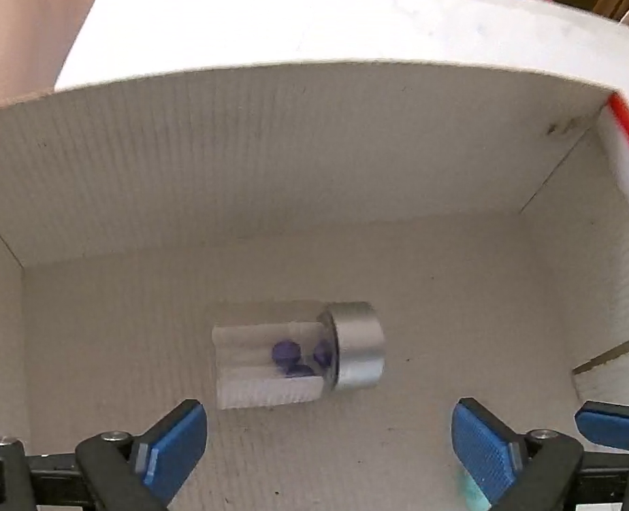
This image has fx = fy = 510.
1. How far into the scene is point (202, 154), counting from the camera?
The camera sees point (202, 154) at a depth of 19.3 centimetres.
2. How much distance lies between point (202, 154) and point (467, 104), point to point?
Point (202, 154) and point (467, 104) sit about 10.9 centimetres from each other.
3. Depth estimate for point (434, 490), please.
The camera's distance to point (434, 490) comes out to 20.8 centimetres.
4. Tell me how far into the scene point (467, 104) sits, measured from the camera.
From where the picture was taken, point (467, 104) is about 19.9 centimetres away.
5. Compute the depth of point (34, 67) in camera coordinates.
Point (34, 67) sits 124.8 centimetres from the camera.
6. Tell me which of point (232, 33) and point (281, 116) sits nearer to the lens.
From the camera's viewpoint, the closer of point (232, 33) and point (281, 116) is point (281, 116).
